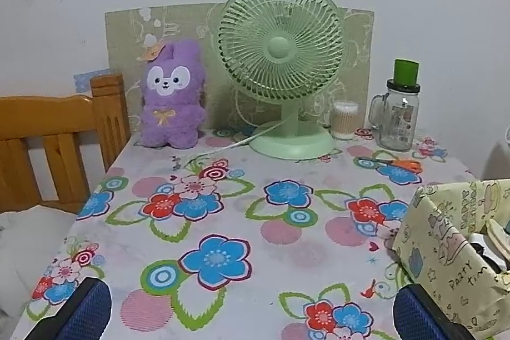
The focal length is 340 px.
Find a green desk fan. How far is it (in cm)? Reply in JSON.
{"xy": [278, 44], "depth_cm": 49.2}
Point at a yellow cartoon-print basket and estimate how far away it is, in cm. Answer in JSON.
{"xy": [491, 303], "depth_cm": 21.9}
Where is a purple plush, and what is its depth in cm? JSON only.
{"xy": [173, 114], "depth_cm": 64.9}
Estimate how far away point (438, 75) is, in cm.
73.4
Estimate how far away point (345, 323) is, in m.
0.308
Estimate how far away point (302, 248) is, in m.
0.410
